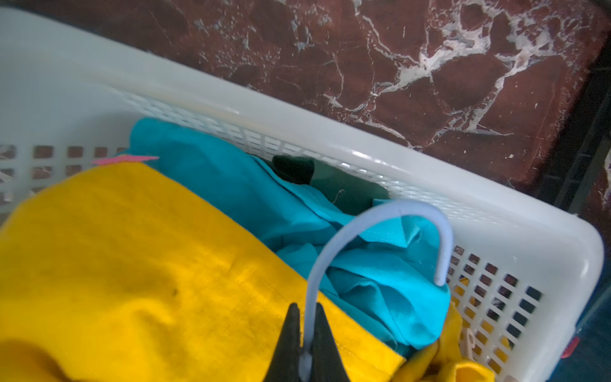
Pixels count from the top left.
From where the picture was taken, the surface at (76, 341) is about 8.8 cm away.
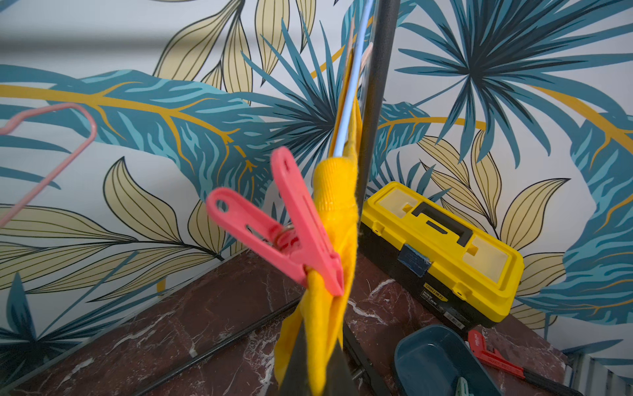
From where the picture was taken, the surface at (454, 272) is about 46.0 cm away.
